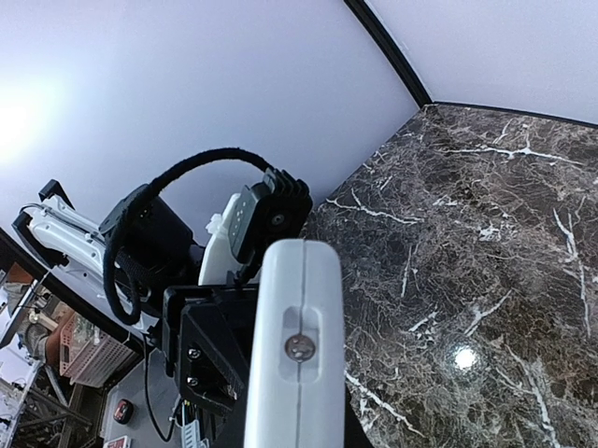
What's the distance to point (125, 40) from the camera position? About 535 millimetres.
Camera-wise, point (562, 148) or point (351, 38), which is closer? Point (562, 148).
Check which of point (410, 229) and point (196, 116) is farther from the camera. Point (196, 116).
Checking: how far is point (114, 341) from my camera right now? About 774 millimetres.
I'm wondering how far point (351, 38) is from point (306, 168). About 335 millimetres.
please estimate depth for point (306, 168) About 737 millimetres.
